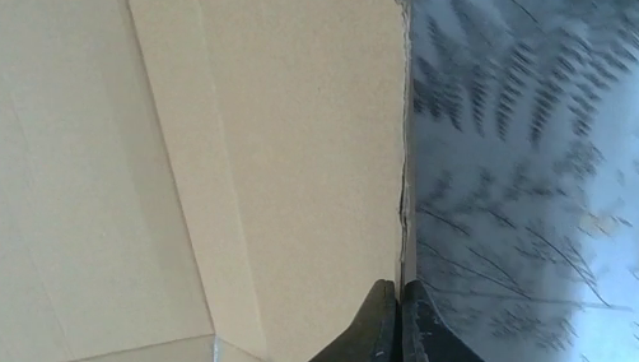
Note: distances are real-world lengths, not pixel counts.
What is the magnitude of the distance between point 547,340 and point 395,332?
0.601 feet

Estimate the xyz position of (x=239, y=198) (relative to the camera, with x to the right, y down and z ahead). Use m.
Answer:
(-0.035, 0.008, 0.258)

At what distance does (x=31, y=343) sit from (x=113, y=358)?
46 mm

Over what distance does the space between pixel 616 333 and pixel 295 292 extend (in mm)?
147

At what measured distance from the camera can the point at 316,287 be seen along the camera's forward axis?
0.244 m

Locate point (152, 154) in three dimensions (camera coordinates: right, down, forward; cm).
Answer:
(-7.9, -1.2, 28.2)

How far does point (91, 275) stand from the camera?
31.6cm

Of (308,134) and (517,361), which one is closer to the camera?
(308,134)

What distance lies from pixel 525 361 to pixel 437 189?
10.0 centimetres

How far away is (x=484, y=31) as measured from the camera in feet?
0.861

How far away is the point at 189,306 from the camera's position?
0.312 m

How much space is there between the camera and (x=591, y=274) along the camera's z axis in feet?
0.762

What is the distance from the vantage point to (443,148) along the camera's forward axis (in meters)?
0.287

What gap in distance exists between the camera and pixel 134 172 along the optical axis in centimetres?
28.9

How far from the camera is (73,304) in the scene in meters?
0.325

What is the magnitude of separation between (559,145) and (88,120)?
0.724 feet

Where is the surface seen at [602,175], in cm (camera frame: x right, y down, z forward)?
(12.3, -0.3, 22.5)

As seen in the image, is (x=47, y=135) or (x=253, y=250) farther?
(x=47, y=135)

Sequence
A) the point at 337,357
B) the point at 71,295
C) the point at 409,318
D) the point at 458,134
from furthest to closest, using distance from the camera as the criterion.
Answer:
the point at 71,295 → the point at 458,134 → the point at 409,318 → the point at 337,357

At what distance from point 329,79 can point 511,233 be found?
0.410ft

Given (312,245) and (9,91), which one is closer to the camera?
(312,245)

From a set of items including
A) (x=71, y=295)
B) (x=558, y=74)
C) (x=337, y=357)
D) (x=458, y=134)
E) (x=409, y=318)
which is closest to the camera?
(x=337, y=357)

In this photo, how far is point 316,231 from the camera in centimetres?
23.0
